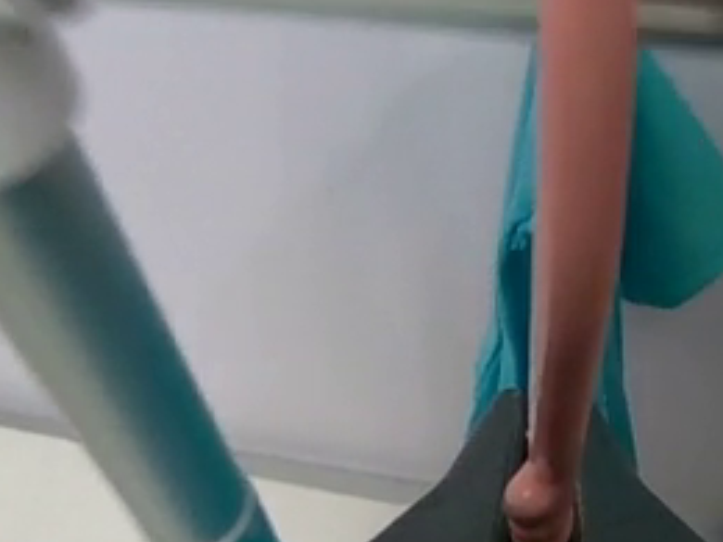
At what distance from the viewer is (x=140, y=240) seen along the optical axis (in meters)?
0.53

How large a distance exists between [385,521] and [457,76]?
326mm

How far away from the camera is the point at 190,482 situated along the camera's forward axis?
187 mm

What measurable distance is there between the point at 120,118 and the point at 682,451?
0.998ft

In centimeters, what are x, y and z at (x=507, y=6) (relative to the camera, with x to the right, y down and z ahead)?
(1.1, -2.0, 8.1)

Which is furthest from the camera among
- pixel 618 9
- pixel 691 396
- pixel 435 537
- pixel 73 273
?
pixel 691 396

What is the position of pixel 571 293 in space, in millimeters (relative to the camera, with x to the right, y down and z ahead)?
(17, 2, 88)

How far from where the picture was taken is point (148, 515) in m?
0.19

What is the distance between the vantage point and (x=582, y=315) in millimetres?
90

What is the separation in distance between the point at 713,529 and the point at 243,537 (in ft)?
1.44

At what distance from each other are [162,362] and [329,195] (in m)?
0.30

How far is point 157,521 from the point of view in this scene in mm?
192

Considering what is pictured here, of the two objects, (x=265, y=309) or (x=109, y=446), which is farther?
(x=265, y=309)

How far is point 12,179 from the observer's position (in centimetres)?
12.7

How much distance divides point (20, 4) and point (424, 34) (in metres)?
0.28

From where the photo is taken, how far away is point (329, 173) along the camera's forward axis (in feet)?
1.47

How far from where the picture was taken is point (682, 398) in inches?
19.39

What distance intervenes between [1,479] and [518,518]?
66.0 cm

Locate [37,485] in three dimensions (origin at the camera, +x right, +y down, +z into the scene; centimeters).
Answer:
(-19.1, 13.0, 69.9)

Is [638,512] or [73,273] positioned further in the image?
[73,273]

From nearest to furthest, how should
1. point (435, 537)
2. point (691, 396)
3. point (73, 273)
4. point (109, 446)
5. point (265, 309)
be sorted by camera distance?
1. point (435, 537)
2. point (73, 273)
3. point (109, 446)
4. point (691, 396)
5. point (265, 309)

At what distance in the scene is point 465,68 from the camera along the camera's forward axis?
379mm

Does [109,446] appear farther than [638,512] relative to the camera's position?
Yes
